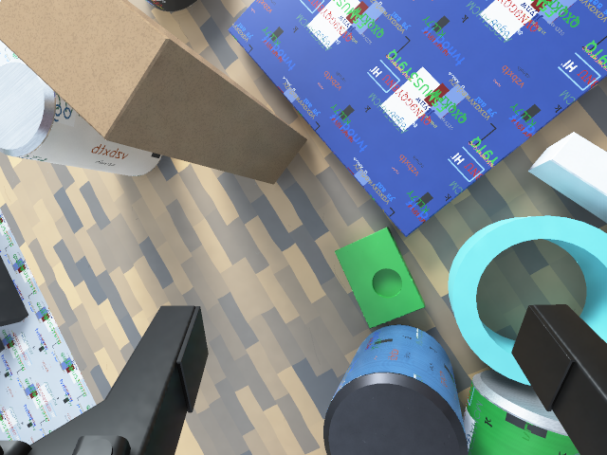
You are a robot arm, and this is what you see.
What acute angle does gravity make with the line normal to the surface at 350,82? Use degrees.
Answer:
0
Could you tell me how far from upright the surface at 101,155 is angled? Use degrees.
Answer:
0
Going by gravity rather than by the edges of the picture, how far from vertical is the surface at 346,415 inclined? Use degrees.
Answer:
90
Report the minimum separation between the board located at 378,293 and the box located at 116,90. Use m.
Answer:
0.08
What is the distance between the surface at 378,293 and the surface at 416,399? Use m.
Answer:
0.11
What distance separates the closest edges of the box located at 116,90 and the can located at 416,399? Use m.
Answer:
0.15
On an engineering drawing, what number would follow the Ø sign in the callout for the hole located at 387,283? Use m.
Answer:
0.02
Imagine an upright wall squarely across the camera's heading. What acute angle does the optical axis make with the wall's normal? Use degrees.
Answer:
73
